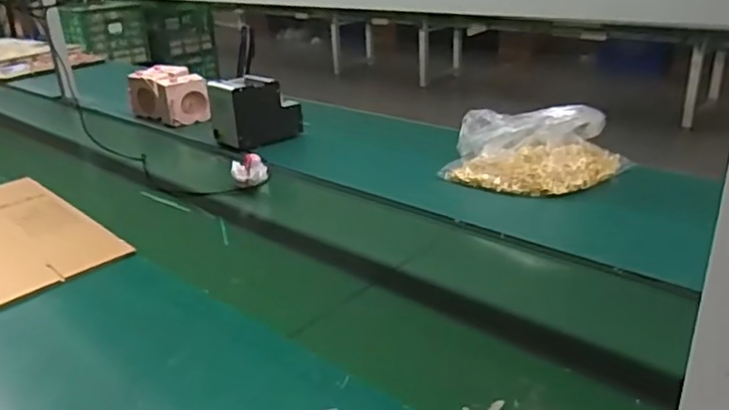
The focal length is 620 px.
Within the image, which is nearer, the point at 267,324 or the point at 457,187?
the point at 267,324

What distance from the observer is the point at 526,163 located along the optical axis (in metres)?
1.148

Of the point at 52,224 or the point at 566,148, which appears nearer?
the point at 52,224

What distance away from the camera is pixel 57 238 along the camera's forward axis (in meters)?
1.007

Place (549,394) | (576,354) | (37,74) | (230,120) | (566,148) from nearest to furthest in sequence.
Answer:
(549,394)
(576,354)
(566,148)
(230,120)
(37,74)

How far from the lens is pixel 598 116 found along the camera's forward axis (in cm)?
111.7

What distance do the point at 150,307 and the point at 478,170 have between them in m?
0.633

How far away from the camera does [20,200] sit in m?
1.153

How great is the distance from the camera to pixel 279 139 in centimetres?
146.5

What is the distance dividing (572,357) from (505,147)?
545 mm

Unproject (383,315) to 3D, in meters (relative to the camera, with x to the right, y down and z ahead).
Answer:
(0.026, 0.146, 0.810)

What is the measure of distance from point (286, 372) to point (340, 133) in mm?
829

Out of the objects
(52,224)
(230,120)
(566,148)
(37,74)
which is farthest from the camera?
(37,74)

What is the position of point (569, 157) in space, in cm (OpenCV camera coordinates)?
(38.0, -8.8, 114.2)

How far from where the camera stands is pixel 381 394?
66.2 centimetres

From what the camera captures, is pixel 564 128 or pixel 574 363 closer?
pixel 574 363

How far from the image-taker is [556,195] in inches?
43.76

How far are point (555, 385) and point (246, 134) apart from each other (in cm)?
93.3

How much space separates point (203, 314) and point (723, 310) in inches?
25.27

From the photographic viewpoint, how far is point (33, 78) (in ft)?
7.396

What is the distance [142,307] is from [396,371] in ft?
1.225

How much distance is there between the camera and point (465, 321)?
80.6cm

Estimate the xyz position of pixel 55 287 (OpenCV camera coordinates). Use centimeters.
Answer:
(-44.7, 11.9, 89.0)
